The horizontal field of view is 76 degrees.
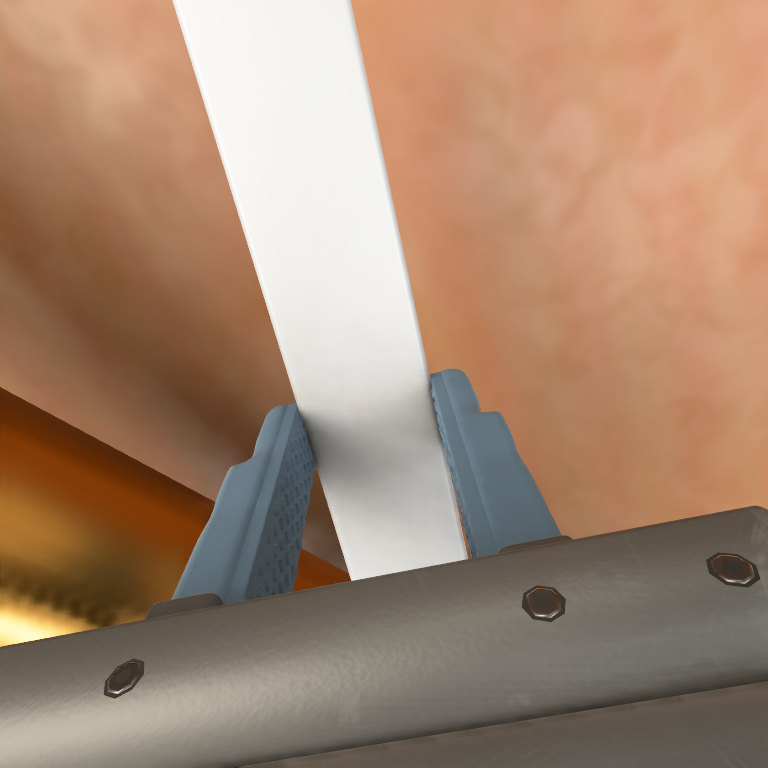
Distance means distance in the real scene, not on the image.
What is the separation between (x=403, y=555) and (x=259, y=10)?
153 millimetres

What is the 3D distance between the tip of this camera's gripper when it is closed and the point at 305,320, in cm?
3.7

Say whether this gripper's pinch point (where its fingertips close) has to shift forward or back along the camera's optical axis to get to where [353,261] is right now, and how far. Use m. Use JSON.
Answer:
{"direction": "back", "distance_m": 0.022}

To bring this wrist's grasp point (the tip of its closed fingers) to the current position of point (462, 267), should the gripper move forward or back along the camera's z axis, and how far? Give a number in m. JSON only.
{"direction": "forward", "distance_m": 0.101}

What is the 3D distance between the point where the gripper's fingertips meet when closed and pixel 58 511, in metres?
0.11

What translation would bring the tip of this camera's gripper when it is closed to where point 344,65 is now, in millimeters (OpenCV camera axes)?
(-5, -85, -37)

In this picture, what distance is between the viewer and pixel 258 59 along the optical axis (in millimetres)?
115

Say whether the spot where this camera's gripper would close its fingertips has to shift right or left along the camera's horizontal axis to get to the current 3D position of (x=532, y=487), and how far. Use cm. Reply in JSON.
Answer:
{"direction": "right", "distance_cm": 3.2}

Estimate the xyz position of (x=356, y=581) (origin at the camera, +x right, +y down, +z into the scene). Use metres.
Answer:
(-0.004, 0.026, 0.065)

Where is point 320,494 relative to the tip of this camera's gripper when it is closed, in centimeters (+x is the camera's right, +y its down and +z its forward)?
(-3.7, 6.1, 16.2)

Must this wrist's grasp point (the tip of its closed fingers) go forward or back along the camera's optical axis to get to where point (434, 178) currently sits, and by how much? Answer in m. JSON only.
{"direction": "forward", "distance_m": 0.081}

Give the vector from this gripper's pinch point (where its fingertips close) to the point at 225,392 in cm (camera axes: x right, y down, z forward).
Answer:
(-8.6, -0.5, 12.8)

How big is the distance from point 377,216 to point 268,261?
0.03 meters

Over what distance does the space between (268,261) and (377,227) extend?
1.19 inches

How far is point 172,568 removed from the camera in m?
0.18

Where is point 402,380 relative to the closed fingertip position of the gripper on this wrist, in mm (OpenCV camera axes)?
(9, -11, -11)

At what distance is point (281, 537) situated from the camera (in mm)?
108

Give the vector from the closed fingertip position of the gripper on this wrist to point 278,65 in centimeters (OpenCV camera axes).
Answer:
(-2.1, -8.5, -3.7)

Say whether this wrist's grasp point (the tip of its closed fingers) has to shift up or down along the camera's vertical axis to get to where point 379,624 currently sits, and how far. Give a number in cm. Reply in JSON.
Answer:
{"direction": "down", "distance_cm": 1.9}

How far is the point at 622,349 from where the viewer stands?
276 mm
